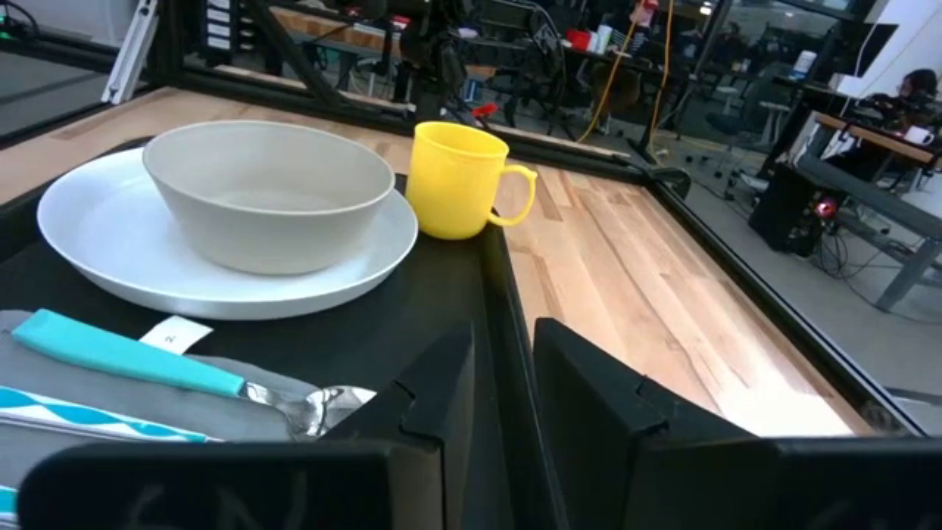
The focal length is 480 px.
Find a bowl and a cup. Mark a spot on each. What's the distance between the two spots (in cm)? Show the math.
Bowl: pixel (265, 192), depth ≈ 42.7 cm
Cup: pixel (459, 180), depth ≈ 41.8 cm
Offset in the image plane ≈ 17.5 cm
Depth offset = 42.7 - 41.8 = 0.9 cm
Total distance = √(offset in the image plane² + depth offset²) = √(17.5² + 0.9²) = 17.5 cm
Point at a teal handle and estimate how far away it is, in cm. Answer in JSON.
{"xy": [127, 361], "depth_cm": 23.8}
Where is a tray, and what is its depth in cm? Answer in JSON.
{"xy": [339, 346], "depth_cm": 30.1}
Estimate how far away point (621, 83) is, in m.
4.444
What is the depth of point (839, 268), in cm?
304.9
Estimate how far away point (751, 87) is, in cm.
426.9
